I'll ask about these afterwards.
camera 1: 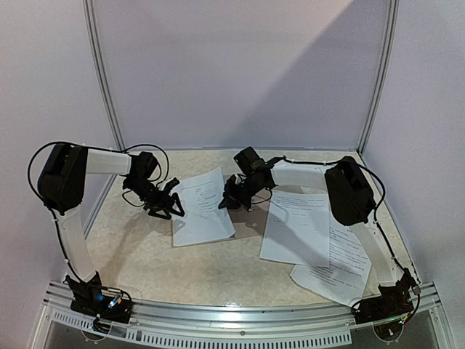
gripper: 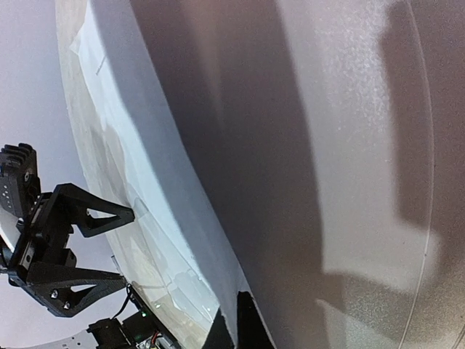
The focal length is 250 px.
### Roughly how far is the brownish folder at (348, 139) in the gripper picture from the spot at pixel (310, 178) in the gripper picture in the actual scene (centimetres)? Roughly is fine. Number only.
2

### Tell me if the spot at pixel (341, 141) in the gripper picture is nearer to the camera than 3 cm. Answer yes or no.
No.

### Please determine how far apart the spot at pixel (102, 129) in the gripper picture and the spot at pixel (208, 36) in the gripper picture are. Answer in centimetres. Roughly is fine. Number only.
19

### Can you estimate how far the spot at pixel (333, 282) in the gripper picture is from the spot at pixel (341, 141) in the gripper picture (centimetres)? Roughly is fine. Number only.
5

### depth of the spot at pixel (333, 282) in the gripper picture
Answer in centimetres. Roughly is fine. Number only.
8

